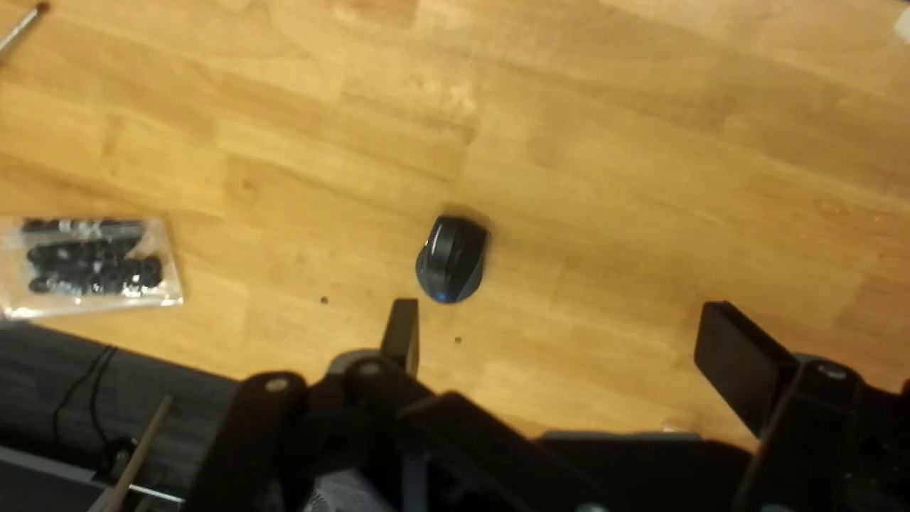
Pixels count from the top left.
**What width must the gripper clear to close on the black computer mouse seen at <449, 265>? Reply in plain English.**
It measures about 6.4 centimeters.

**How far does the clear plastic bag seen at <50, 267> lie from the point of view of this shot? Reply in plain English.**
I'd estimate 57.0 centimeters.

